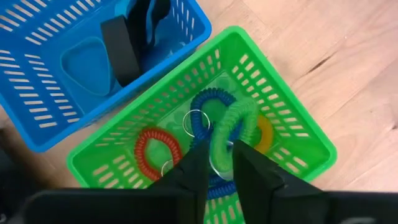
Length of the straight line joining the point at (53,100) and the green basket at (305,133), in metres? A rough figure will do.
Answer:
0.21 metres
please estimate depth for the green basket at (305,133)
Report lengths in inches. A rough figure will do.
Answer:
6 inches
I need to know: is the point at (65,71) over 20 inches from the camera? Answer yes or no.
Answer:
No
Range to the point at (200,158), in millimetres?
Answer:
80 millimetres
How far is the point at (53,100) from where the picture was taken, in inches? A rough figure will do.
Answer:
7 inches
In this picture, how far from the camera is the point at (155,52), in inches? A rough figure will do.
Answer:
8 inches
